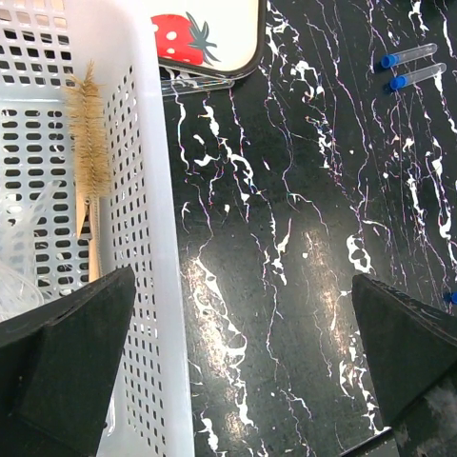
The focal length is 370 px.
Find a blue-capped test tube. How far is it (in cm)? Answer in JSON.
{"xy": [402, 81], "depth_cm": 42.2}
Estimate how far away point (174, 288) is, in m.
0.216
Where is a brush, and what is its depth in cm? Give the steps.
Pixel: (84, 102)
Edges: (74, 172), (110, 169)
Size in the image = √((110 − 74)² + (172 − 169)²) = 36 px
Physical size ≈ 2.6 cm
Depth = focal length × physical size / size in the image = 370 × 2.6 / 36 = 26.7 cm
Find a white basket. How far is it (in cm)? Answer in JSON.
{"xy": [10, 49], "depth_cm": 25.5}
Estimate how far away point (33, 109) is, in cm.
29.1
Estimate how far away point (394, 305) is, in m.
0.109
